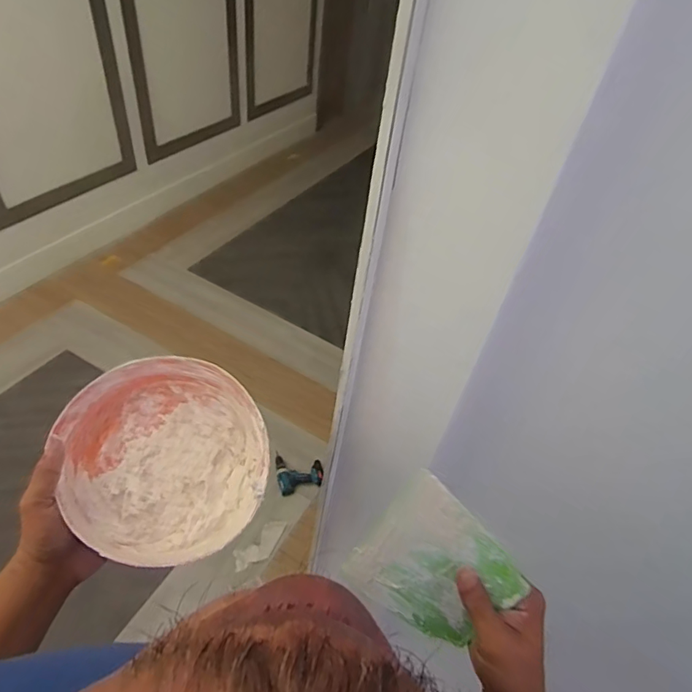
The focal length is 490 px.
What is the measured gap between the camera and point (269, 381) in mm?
2919

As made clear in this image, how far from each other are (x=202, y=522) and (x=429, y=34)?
48.2 centimetres

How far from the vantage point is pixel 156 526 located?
51.1 centimetres

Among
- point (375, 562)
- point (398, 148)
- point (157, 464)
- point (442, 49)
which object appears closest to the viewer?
point (442, 49)

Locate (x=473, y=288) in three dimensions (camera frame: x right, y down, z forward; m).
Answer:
(0.111, -0.051, 0.427)

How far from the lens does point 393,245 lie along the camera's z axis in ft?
1.39

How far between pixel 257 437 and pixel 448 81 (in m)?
0.39

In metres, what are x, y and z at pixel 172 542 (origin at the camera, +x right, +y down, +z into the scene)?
(-0.180, 0.203, 0.506)

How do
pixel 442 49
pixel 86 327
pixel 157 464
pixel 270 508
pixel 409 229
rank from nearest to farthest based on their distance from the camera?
pixel 442 49 < pixel 409 229 < pixel 157 464 < pixel 270 508 < pixel 86 327

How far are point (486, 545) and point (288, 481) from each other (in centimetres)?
183.2

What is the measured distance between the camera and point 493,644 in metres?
0.40

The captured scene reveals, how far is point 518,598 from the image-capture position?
41.1 centimetres

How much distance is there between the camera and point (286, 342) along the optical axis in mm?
2894

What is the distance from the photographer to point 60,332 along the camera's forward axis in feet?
8.49

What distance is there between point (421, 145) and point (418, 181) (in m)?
0.03

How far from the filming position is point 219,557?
188.2cm

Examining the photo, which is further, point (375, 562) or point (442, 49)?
point (375, 562)

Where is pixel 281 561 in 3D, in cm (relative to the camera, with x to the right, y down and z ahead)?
(-25.6, 86.3, 195.9)

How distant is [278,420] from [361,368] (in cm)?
177.3

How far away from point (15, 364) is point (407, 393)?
256.6 centimetres

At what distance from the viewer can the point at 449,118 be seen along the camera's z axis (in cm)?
34.1

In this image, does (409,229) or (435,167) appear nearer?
(435,167)
